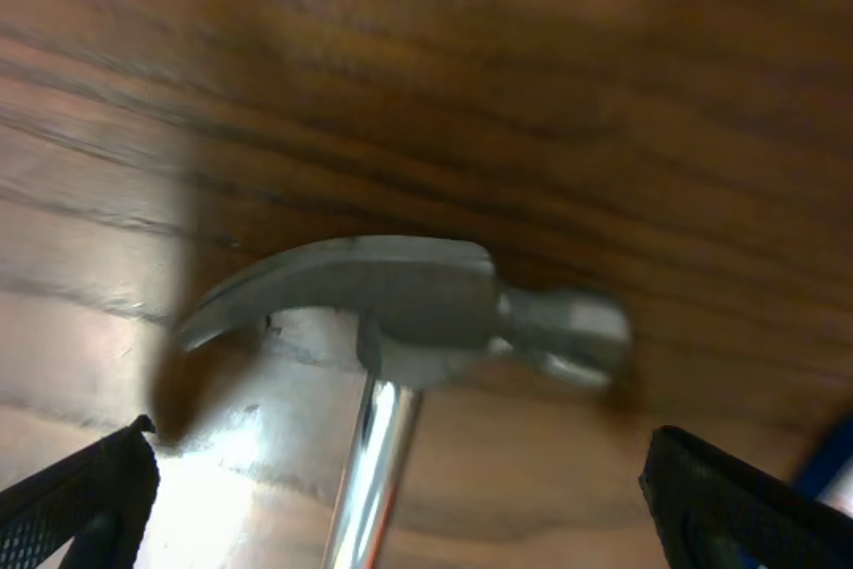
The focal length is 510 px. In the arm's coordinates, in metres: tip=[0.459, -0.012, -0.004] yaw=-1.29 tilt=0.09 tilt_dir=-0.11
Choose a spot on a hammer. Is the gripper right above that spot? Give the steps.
Hammer: at (443, 316)
Going straight down, the gripper lands at: (393, 447)
Gap right in the picture ≈ 0.008 m
Gap up in the picture ≈ 0.033 m
Picture right, in the arm's axes = (cos(yaw), sin(yaw)) = (cos(-1.29), sin(-1.29)) = (0.277, -0.961)
Picture up, in the arm's axes = (-sin(yaw), cos(yaw)) = (0.961, 0.277)
Move = gap right × picture right + gap up × picture up = 0.008 × (0.277, -0.961) + 0.033 × (0.961, 0.277) = (0.034, 0.001) m
Goal = tip + move = (0.459, -0.012) + (0.034, 0.001) = (0.493, -0.011) m
Distance to move = √(0.034² + 0.001²) = 0.034 m
Lined up (within 0.02 m)? 0.034 ≥ 0.02, so no
